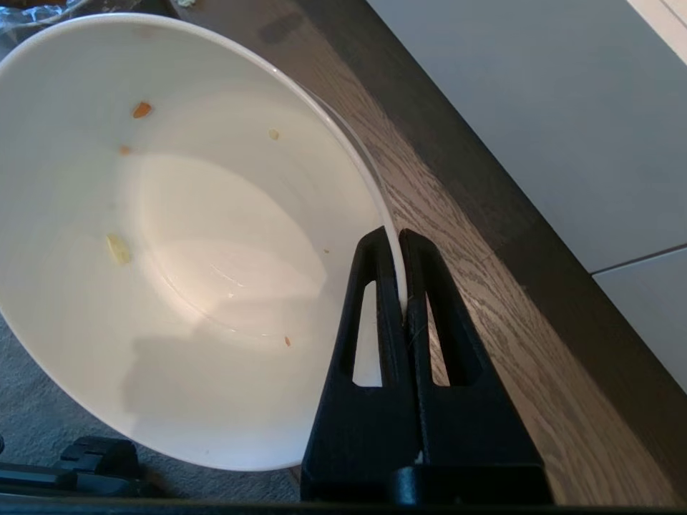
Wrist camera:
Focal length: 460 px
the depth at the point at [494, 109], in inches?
21.2 inches
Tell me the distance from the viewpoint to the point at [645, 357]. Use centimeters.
65.1 centimeters
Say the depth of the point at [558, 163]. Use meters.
0.489 meters
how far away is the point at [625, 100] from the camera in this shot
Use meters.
0.362 meters
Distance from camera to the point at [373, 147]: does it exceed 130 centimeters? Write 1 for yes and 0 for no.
0
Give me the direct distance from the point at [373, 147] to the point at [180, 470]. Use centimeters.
54.6 centimeters
